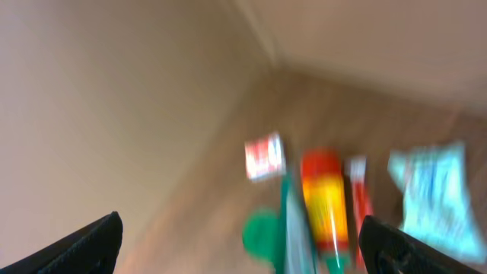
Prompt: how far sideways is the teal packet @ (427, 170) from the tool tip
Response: From here, 23.9 centimetres right.

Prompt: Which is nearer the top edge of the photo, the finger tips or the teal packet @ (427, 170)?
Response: The teal packet @ (427, 170) is closer to the top edge than the finger tips.

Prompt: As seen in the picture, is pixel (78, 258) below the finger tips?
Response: Yes.

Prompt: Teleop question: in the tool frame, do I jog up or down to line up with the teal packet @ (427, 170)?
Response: Go down.

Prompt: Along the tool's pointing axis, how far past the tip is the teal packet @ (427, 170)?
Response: That'd be 19.8 centimetres.

